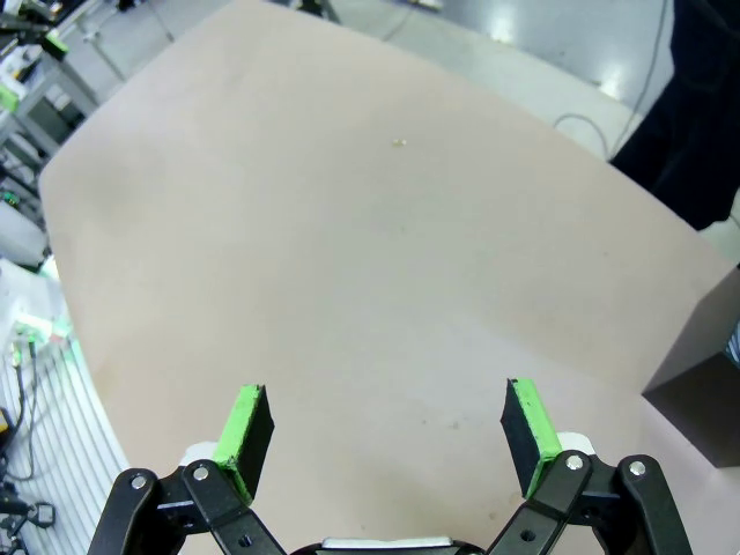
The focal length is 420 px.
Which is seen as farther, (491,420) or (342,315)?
(342,315)

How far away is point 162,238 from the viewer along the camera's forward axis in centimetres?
49.8

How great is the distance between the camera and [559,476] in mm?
83

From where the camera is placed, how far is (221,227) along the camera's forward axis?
0.478m

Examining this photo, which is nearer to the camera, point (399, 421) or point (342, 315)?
point (399, 421)

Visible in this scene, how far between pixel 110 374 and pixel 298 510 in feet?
0.947

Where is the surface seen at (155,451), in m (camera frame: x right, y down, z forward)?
(-0.229, 0.175, 0.386)

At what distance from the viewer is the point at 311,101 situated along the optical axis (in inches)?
20.84

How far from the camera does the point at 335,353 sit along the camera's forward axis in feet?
1.260

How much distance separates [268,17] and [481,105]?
48.4cm

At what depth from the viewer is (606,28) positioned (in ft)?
5.357

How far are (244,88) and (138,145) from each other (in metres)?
0.206

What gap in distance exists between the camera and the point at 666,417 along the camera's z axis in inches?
11.14

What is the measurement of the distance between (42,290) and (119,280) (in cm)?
35.0

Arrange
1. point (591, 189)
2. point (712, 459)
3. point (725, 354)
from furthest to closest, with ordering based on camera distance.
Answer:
point (591, 189) > point (712, 459) > point (725, 354)

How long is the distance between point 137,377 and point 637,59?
7.308 ft

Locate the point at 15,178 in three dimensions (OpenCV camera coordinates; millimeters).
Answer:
(-1797, -553, 1534)

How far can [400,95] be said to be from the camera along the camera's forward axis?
0.496 meters

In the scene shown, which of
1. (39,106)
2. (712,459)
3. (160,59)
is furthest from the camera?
(39,106)

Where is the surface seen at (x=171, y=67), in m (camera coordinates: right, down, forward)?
(-0.391, -0.434, 0.688)

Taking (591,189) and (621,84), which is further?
(621,84)

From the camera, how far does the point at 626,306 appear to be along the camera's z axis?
0.333 metres

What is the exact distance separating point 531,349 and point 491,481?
116 millimetres
